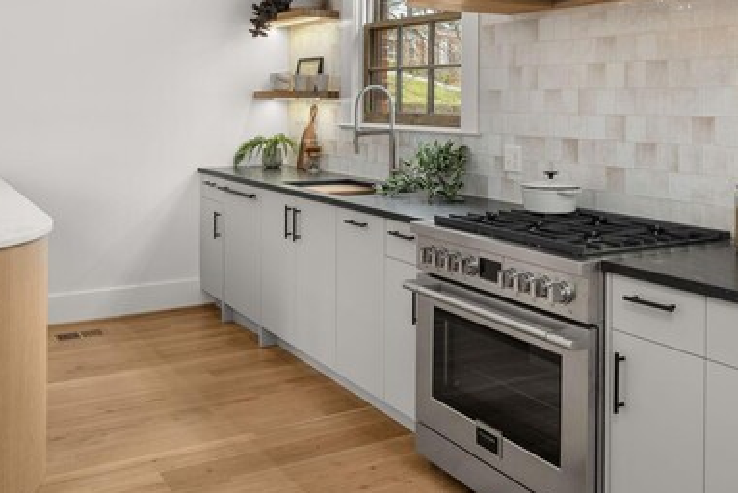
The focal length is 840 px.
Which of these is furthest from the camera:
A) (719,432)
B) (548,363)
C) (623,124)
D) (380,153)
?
(380,153)

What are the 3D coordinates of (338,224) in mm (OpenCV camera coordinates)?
(-132, -100, 3692)

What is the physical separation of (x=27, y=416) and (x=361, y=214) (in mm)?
1421

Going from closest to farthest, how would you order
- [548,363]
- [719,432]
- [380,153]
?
1. [719,432]
2. [548,363]
3. [380,153]

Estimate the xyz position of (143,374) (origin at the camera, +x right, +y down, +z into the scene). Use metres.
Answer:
(-1.10, 0.62, 4.24)

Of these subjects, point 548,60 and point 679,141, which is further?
point 548,60

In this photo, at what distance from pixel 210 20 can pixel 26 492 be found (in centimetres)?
337

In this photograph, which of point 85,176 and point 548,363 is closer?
point 548,363

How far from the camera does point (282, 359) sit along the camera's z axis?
4437 mm

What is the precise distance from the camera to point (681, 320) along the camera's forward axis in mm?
2035

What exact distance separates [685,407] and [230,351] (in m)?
2.97

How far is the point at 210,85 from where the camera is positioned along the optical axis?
5455 mm

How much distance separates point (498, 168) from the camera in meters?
3.61

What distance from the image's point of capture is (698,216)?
8.81 feet

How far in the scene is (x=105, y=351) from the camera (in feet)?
15.3

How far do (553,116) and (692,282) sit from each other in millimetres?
1424

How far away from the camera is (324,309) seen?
153 inches

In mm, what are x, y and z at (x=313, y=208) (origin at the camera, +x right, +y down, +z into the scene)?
(-256, -177, 3912)

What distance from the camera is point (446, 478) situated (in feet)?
9.82

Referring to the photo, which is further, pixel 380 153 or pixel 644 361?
pixel 380 153

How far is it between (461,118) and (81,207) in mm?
2583

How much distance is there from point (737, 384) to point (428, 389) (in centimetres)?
127

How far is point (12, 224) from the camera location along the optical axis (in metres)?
2.86
